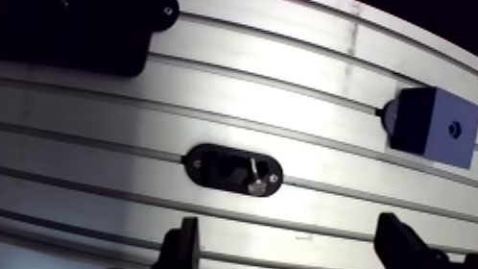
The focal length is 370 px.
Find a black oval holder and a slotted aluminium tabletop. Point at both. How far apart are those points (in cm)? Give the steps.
Black oval holder: pixel (217, 167), depth ≈ 37.3 cm
Slotted aluminium tabletop: pixel (59, 142), depth ≈ 36.7 cm
Offset across the image ≈ 17.2 cm
Depth offset = 37.3 - 36.7 = 0.6 cm
Straight-line distance = √(offset across the image² + depth offset²) = √(17.2² + 0.6²) = 17.2 cm
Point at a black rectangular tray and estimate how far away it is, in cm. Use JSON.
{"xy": [59, 36], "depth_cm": 33.7}
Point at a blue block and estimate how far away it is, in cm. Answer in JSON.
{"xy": [419, 132], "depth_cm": 34.9}
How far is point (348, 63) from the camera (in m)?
0.384
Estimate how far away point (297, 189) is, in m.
0.404
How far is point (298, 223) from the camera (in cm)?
41.8
